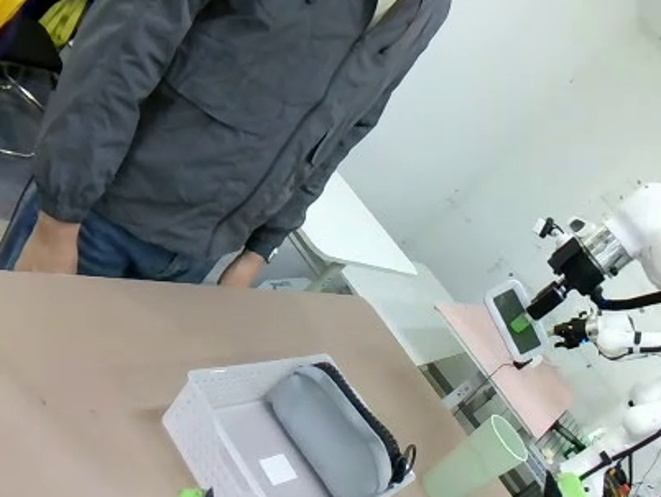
Operator: Pixel column 530, row 413 — depth? Reply in plain English.
Robot: That's 6.7 ft.
Operator: Tell me the distance from the viewpoint to pixel column 181, row 334. Reply in plain English.
Robot: 2.5 ft.
Operator: Which one is farther, camera-wise: pixel column 604, row 45 or pixel column 2, row 83? Reply in plain English.
Robot: Pixel column 604, row 45 is farther.
Operator: Work out how far pixel column 492, row 496 is from the camera's viewpoint. Reply in plain English.
Robot: I'd estimate 3.5 ft.
Operator: distance from pixel column 566, row 125 to pixel column 2, row 83? Reply in plain English.
Robot: My estimate is 12.1 ft.
